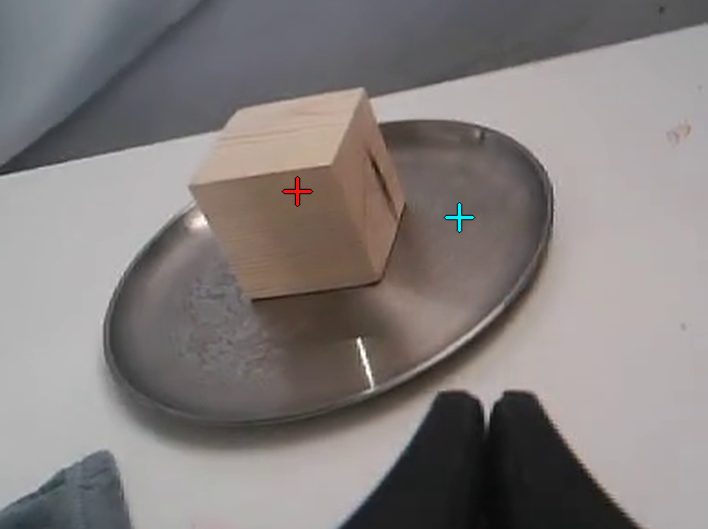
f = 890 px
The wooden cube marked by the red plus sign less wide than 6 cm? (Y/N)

N.

